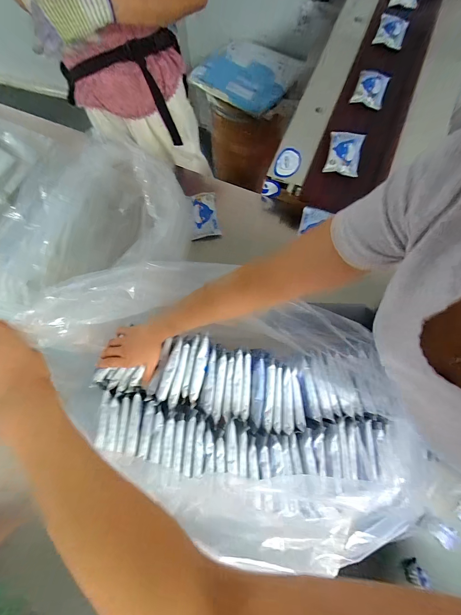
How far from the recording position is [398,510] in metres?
0.35

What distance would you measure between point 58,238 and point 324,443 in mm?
848

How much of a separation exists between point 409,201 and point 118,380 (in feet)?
1.71

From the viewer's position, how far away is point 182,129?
0.82m

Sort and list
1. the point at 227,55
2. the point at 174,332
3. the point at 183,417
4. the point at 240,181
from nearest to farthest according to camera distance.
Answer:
the point at 174,332, the point at 183,417, the point at 227,55, the point at 240,181

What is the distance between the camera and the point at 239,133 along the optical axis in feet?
3.91

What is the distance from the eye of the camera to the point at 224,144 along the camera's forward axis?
1250 millimetres

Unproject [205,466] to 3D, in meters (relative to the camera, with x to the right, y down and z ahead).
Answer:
(-0.044, 0.282, 0.465)

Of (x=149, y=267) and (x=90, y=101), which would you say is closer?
(x=149, y=267)

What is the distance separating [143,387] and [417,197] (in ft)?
1.65

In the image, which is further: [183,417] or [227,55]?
[227,55]

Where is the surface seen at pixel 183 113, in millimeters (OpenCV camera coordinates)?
(-143, -586, 796)

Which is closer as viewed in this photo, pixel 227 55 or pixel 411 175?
pixel 411 175

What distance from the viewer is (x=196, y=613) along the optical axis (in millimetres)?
153

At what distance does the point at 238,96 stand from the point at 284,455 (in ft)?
4.60

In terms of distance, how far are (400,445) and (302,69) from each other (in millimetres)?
1514

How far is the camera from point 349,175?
0.70m

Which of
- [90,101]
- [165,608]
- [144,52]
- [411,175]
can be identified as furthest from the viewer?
[90,101]

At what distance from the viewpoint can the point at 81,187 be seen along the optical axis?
768 millimetres

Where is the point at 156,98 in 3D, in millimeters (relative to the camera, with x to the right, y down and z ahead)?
(-205, -575, 725)

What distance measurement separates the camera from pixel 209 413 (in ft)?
1.58

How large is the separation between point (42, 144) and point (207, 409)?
38.11 inches

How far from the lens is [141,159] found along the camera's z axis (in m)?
0.72
